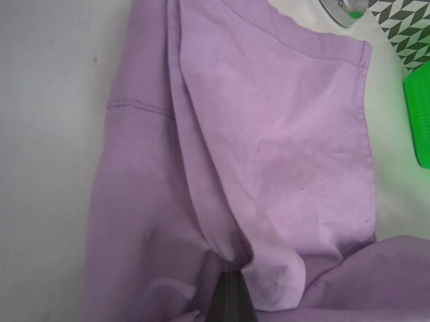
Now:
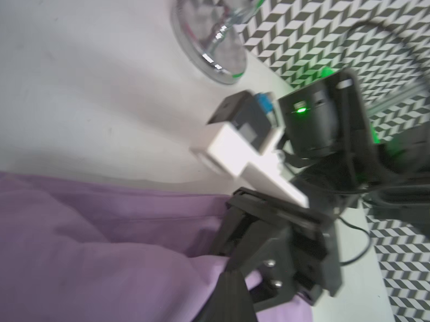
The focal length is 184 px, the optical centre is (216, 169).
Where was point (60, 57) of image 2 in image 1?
out of view
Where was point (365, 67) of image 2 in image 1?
out of view
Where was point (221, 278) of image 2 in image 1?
moved
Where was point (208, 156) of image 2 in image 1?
moved
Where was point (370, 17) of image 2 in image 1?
out of view
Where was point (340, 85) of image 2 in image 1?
moved
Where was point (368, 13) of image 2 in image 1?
out of view
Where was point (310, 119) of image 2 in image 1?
out of view
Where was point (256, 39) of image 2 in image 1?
out of view
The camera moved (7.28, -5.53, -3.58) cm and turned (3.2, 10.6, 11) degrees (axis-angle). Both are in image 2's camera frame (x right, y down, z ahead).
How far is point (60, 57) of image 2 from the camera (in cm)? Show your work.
Match in image 1: out of view, so can't triangulate
Estimated depth ≈ 17.8 cm
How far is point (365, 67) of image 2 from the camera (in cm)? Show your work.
Match in image 1: out of view, so can't triangulate
Estimated depth ≈ 55.0 cm
